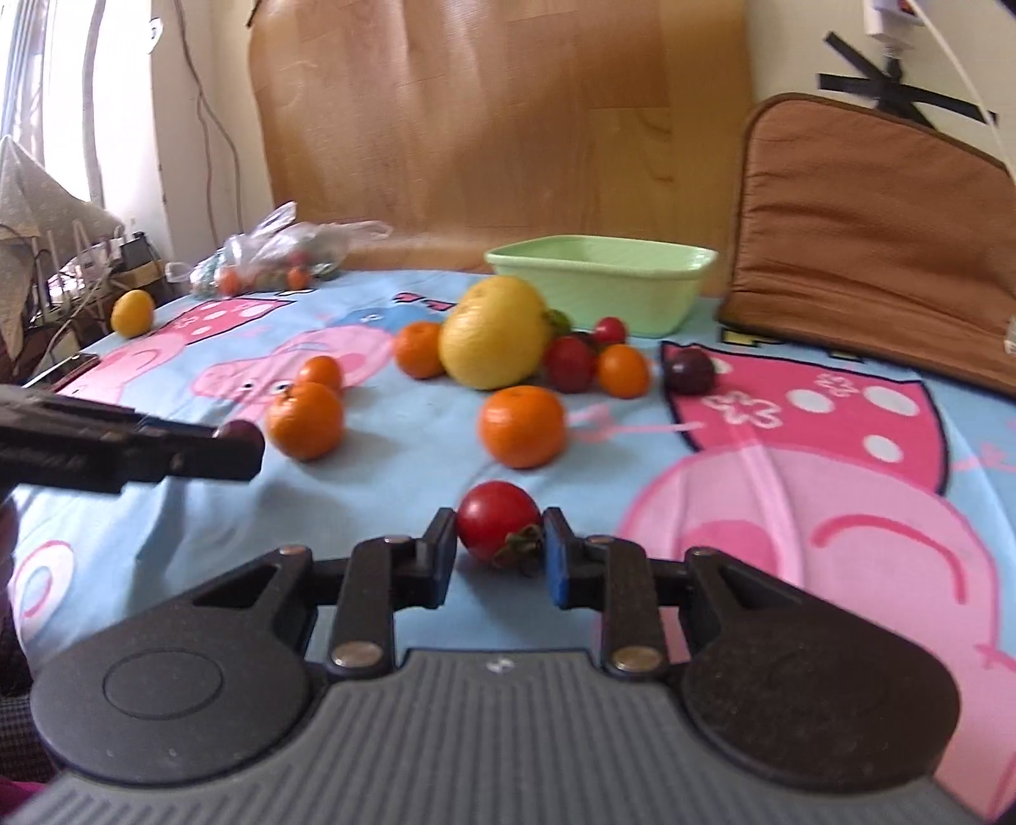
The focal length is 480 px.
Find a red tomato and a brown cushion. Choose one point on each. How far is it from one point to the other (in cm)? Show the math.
Red tomato: pixel (495, 511), depth ≈ 13.6 cm
Brown cushion: pixel (876, 238), depth ≈ 34.0 cm
Gap in the image plane ≈ 43.6 cm
Depth gap = 34.0 - 13.6 = 20.4 cm
Total distance = √(gap in the image plane² + depth gap²) = √(43.6² + 20.4²) = 48.1 cm
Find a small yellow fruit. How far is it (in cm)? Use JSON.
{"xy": [132, 319], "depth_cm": 47.6}
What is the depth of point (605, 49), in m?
0.383
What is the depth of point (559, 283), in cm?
33.7
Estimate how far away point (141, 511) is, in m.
0.192
